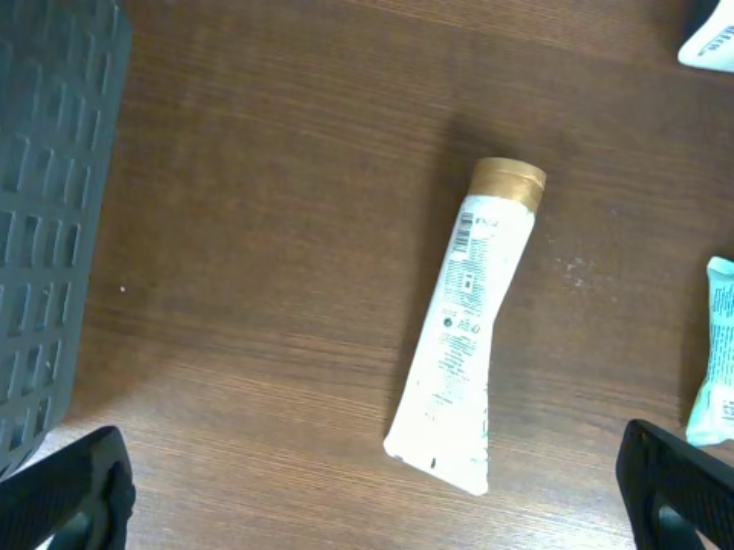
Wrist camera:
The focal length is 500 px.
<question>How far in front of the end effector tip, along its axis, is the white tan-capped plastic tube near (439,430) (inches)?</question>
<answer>6.9 inches</answer>
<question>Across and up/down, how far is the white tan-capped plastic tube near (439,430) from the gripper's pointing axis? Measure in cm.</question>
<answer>4.1 centimeters to the right, 16.1 centimeters down</answer>
